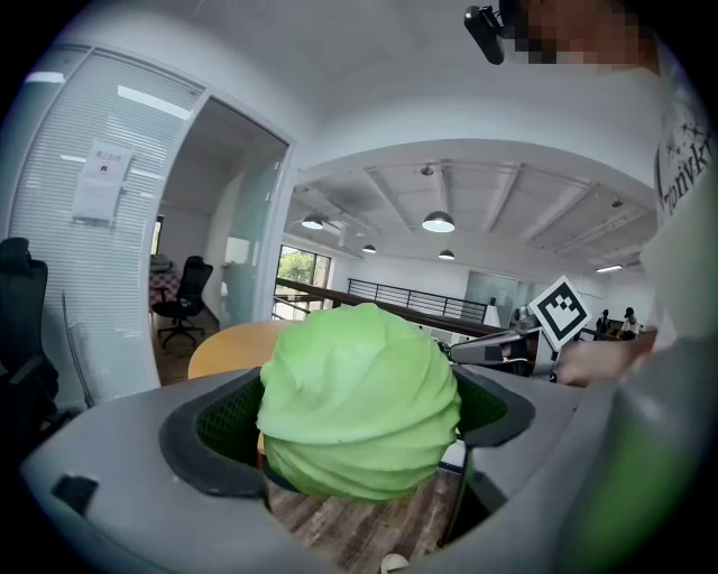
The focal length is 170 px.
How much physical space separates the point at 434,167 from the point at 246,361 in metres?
3.527

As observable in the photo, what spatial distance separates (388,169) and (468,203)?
8.475ft

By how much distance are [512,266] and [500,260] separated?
0.481 meters

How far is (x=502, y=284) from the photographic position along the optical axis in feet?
17.630

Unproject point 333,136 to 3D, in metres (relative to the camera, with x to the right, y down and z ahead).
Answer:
(-0.243, -1.472, 1.333)

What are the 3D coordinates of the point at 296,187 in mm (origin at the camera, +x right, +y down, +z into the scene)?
(-1670, -2649, 4052)

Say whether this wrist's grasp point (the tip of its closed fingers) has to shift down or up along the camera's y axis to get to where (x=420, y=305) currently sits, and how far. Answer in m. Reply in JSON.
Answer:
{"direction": "down", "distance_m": 0.731}

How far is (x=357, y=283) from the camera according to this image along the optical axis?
7.659m

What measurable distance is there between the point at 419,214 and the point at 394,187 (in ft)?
5.626

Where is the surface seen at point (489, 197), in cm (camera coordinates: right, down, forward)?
(342.0, -228.9, 345.9)

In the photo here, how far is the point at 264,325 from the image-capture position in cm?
93.4

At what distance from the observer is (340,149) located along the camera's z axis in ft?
4.199

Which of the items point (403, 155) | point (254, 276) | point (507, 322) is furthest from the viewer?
point (507, 322)

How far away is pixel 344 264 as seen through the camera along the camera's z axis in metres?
7.632

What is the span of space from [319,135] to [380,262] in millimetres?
5841

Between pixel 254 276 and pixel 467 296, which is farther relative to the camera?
pixel 467 296

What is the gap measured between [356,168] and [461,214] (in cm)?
486.7

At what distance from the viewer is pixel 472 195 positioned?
3.614 metres

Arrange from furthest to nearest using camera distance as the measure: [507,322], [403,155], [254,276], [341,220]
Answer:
[507,322] → [341,220] → [254,276] → [403,155]

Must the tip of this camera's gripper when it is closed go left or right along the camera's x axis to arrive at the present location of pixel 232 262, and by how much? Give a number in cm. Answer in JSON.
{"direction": "left", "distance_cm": 144.8}

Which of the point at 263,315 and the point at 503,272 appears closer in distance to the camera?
the point at 263,315

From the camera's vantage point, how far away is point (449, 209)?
4535 mm

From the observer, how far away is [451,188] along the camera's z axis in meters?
3.588

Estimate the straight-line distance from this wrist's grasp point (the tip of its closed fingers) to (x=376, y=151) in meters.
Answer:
1.538

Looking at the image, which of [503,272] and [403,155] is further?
[503,272]

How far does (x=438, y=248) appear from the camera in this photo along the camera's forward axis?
6.061 metres

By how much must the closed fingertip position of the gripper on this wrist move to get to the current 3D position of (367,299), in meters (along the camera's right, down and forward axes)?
(0.055, 0.050, 1.080)
